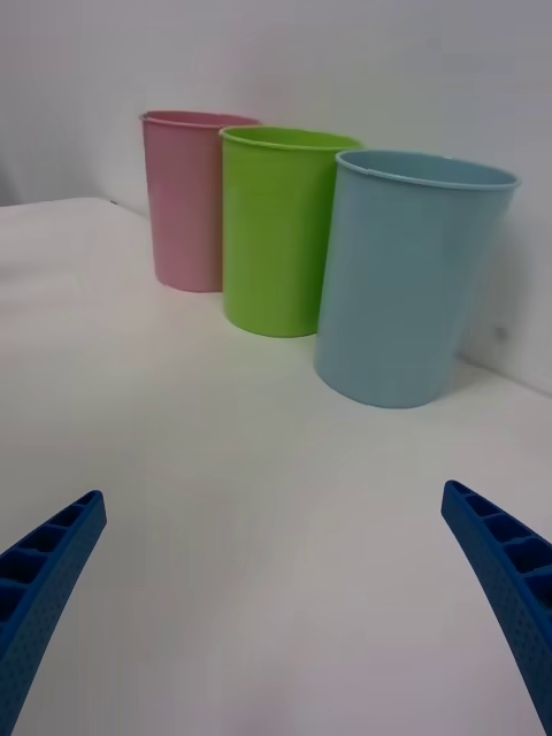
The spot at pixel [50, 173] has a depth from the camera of 122.2 cm.
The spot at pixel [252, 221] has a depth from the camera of 50.0 cm.
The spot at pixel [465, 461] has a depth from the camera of 40.7 cm.
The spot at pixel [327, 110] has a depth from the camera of 57.5 cm.
